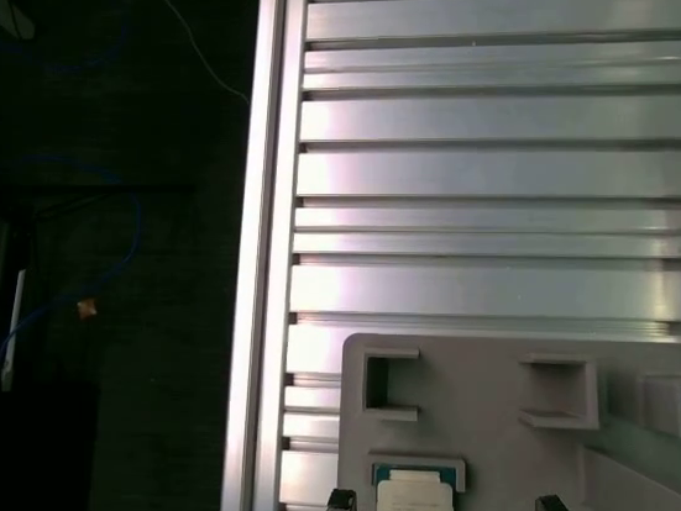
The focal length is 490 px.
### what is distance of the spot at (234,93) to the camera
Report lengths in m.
It's roughly 1.322m from the lens.

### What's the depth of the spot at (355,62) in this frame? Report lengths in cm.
It's roughly 34.2cm from the lens.

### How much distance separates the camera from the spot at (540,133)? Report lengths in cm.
I'd estimate 32.1cm.

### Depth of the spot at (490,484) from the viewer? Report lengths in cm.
It's roughly 29.0cm from the lens.

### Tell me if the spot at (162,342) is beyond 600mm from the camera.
yes

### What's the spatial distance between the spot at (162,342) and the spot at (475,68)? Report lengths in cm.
Around 110.2cm, point to point.

